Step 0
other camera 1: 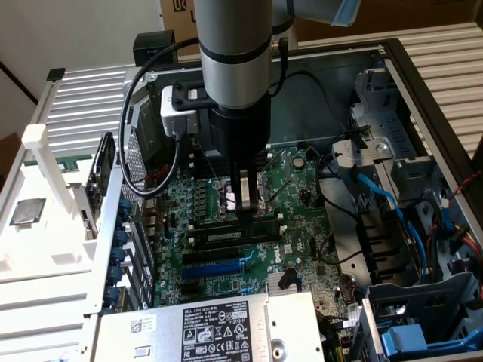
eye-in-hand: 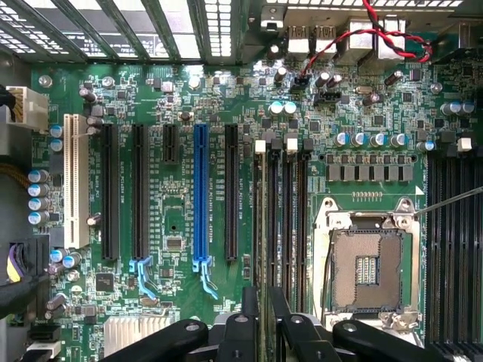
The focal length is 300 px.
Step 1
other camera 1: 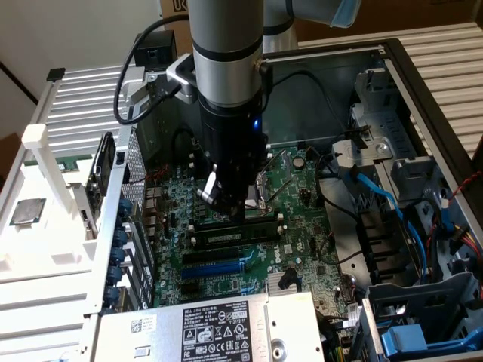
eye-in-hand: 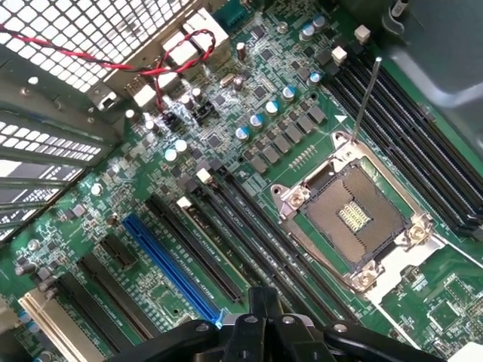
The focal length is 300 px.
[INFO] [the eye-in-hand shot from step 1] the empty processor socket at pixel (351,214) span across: 60 millimeters
